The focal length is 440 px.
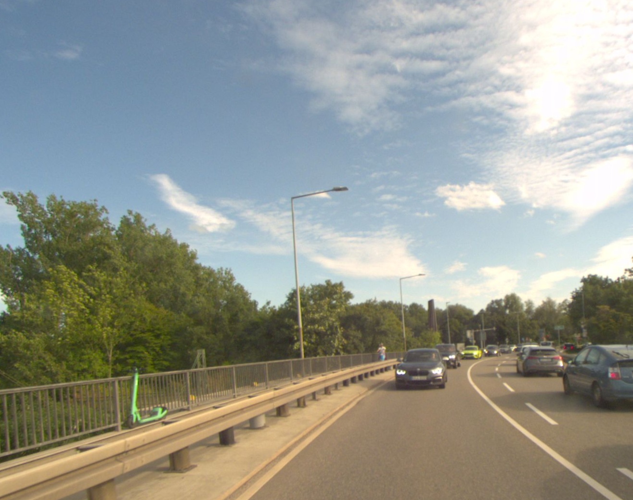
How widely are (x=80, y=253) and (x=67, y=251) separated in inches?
53.7

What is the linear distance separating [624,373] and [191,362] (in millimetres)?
52222

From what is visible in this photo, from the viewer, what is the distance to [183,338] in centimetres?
5337

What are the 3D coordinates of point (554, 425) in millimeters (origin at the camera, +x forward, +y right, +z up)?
(7601, 4717, -3392)

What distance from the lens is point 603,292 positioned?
56.1 meters

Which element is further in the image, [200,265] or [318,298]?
[200,265]

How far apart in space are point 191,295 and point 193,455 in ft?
214

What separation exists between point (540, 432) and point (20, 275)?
77.3 metres

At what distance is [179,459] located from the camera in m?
4.65

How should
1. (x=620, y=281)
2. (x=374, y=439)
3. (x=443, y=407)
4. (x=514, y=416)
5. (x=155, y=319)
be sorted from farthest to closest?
(x=620, y=281) > (x=155, y=319) > (x=443, y=407) > (x=514, y=416) > (x=374, y=439)

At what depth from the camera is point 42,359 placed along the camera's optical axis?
43787mm

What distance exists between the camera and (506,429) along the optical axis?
24.7 ft

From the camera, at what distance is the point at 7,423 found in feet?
21.0

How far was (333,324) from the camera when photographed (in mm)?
42517

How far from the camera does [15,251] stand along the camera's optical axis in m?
68.7

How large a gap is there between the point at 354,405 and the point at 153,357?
44789mm

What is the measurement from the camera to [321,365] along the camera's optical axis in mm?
21448

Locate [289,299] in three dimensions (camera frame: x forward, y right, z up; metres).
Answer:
(46.26, -2.65, -5.13)

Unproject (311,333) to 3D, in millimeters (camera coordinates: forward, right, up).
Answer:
(44052, -390, -8309)

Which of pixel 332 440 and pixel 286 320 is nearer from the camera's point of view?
pixel 332 440

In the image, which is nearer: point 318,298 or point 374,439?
point 374,439

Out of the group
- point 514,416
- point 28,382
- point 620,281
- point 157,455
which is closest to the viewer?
point 157,455

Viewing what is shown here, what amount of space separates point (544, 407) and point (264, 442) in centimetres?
728
